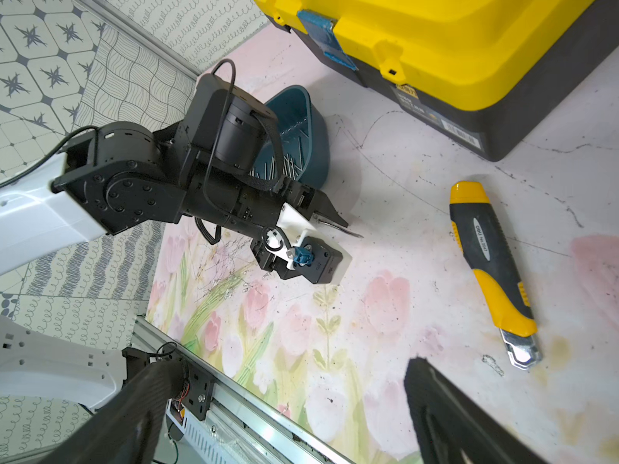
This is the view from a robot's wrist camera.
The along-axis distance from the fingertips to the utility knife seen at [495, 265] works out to 12.8cm.
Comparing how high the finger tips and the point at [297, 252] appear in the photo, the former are lower.
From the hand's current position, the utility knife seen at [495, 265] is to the right.
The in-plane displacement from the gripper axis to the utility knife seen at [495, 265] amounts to 18.3cm right and 4.2cm down.
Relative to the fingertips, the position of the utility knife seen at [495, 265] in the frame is higher.
